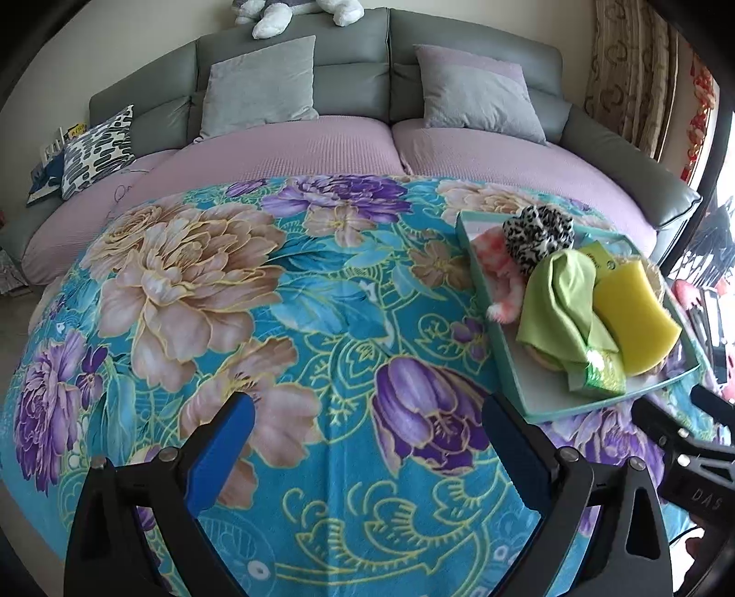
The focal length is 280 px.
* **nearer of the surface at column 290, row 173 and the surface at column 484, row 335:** The surface at column 484, row 335.
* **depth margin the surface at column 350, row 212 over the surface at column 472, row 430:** 0.156m.
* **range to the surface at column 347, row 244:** 0.294m.
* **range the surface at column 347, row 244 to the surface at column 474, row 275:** 0.135m.
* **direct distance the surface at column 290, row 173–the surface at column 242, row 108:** 0.487m.
